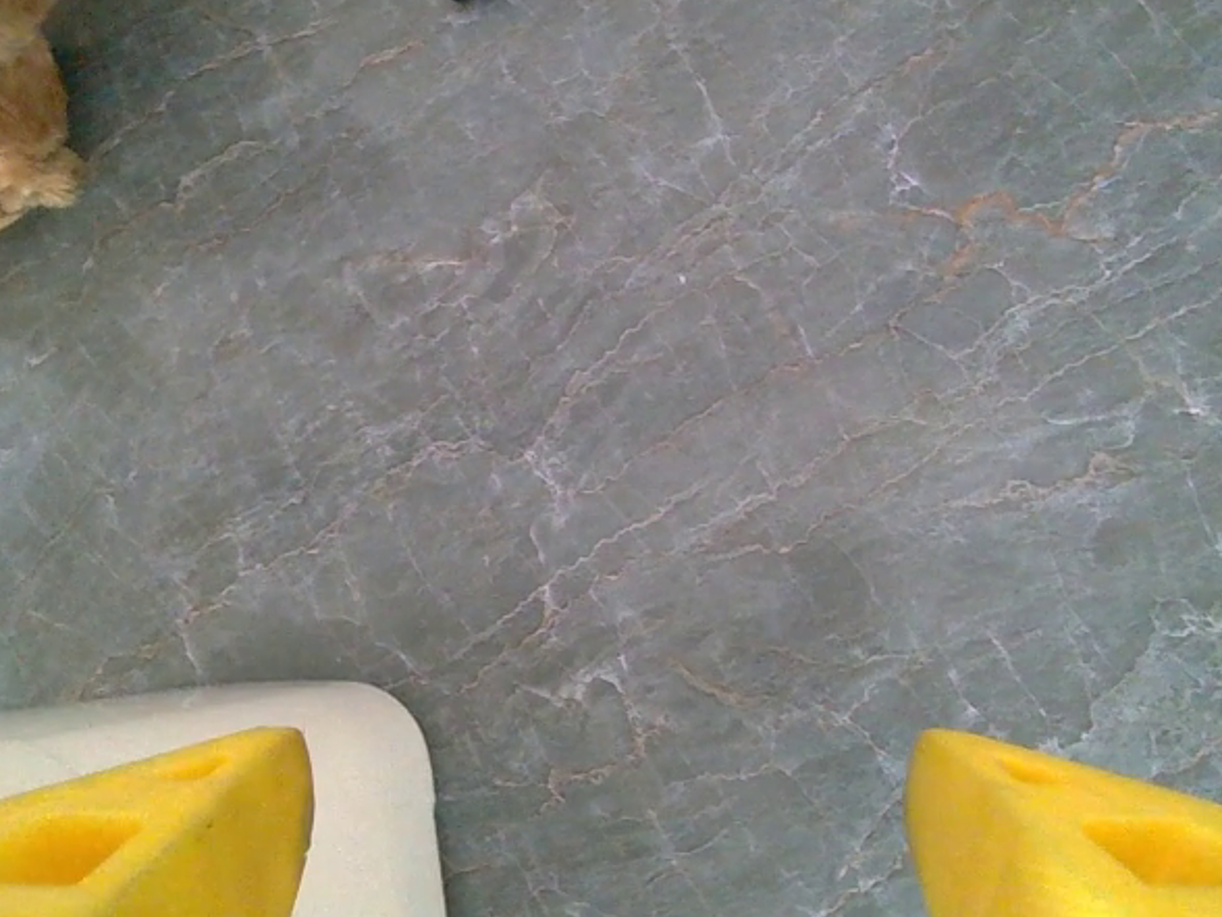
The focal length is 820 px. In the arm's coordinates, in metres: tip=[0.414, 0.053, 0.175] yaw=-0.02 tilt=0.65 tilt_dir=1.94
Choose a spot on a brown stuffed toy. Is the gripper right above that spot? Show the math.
Brown stuffed toy: at (5, 163)
Where the gripper would land: (753, 653)
Gap right in the picture: about -0.260 m
Gap up in the picture: about 0.171 m
Picture right, in the arm's axes = (cos(yaw), sin(yaw)) = (cos(-0.02), sin(-0.02)) = (1.000, -0.020)
Picture up, in the arm's axes = (-sin(yaw), cos(yaw)) = (0.020, 1.000)
Move = gap right * picture right + gap up * picture up = -0.260 * (1.000, -0.020) + 0.171 * (0.020, 1.000) = (-0.257, 0.176) m
Goal = tip + move = (0.414, 0.053) + (-0.257, 0.176) = (0.157, 0.229) m
Distance to move = sqrt((-0.257)^2 + 0.176^2) = 0.311 m
Lined up (within 0.02 m)? 0.311 >= 0.02, so no
